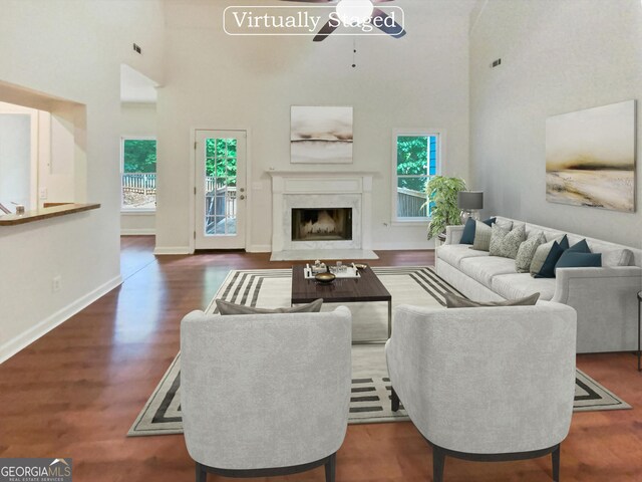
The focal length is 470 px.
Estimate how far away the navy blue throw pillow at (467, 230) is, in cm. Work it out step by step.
Endpoints: (471, 217), (463, 244)
Physical size ≈ 35.1 cm
Size in the image = sqrt((471 - 463)^2 + (244 - 217)^2) = 28 px
Depth = focal length * physical size / size in the image = 470 * 35.1 / 28 = 589.2 cm
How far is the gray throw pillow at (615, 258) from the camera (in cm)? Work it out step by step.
Endpoints: (601, 258), (634, 257)
Physical size ≈ 25.1 cm
Size in the image = sqrt((634 - 601)^2 + (258 - 257)^2) = 33 px
Depth = focal length * physical size / size in the image = 470 * 25.1 / 33 = 357.5 cm
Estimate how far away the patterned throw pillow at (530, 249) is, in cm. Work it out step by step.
Endpoints: (540, 231), (516, 271)
Physical size ≈ 43.4 cm
Size in the image = sqrt((540 - 516)^2 + (271 - 231)^2) = 47 px
Depth = focal length * physical size / size in the image = 470 * 43.4 / 47 = 434.0 cm
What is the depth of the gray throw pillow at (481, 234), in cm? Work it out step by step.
Endpoints: (483, 222), (479, 250)
Physical size ≈ 33.6 cm
Size in the image = sqrt((483 - 479)^2 + (250 - 222)^2) = 28 px
Depth = focal length * physical size / size in the image = 470 * 33.6 / 28 = 564.0 cm
